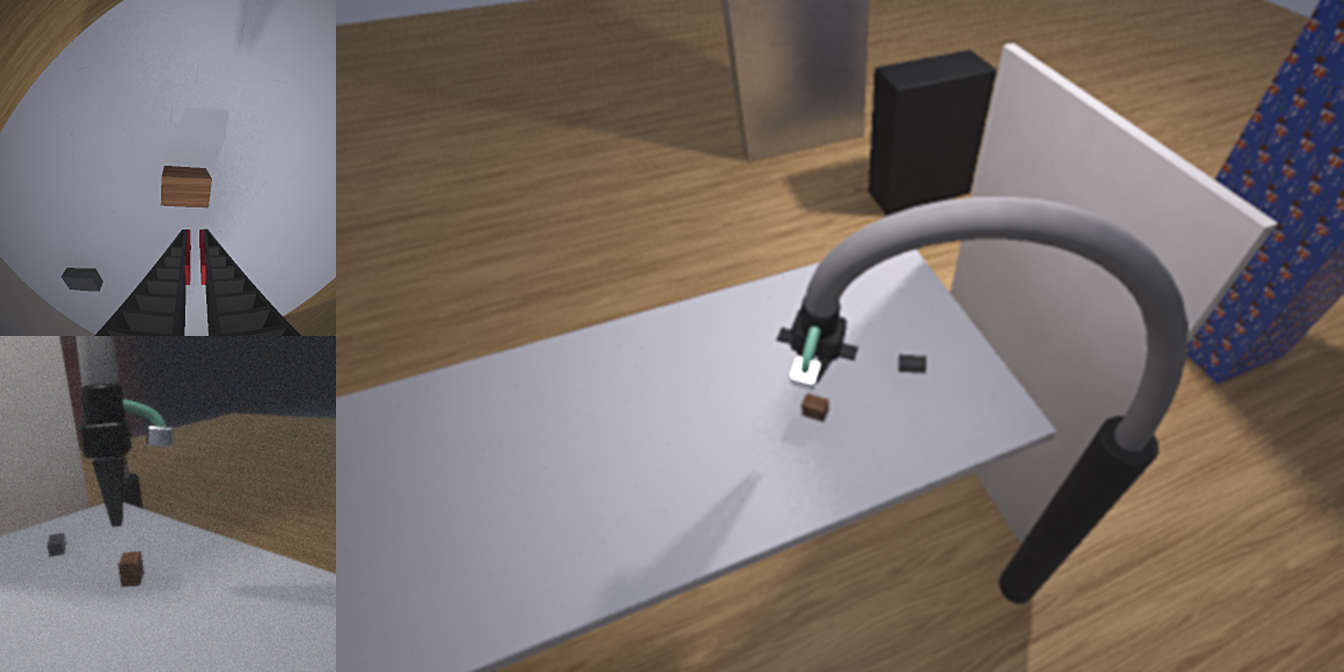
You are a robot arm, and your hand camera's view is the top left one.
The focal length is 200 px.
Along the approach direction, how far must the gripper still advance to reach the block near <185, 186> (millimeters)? About 49 millimeters
